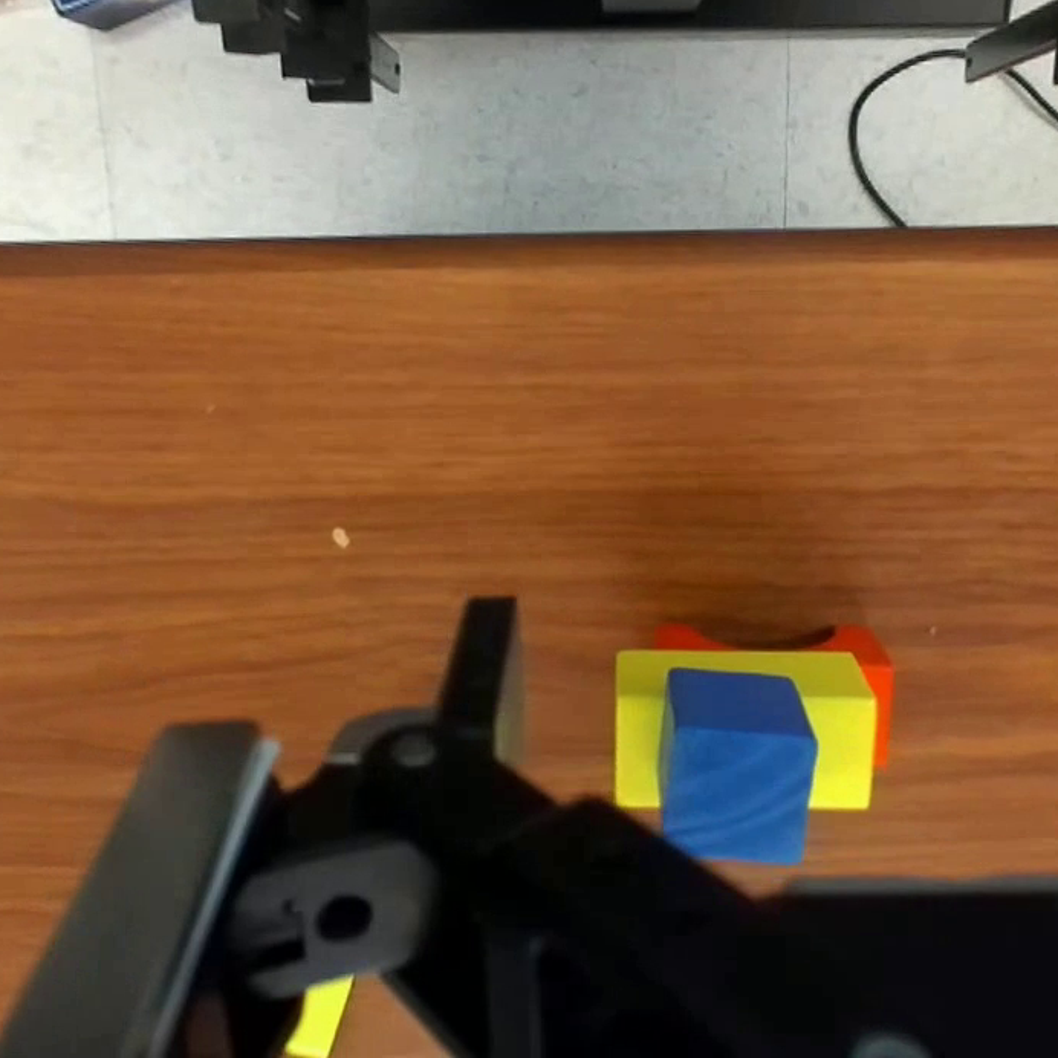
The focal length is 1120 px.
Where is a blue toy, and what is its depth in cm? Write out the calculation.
Location: (737, 739)
Opposite edges: (728, 857), (746, 673)
Apparent span = √((746 − 728)² + (857 − 673)²) = 185 px
Physical span ≈ 4.1 cm
Distance from the camera = focal length × physical span ÷ apparent span = 1120 × 4.1 ÷ 185 = 24.8 cm
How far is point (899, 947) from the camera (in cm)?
8.8
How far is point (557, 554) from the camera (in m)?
0.319
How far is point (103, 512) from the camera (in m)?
0.316
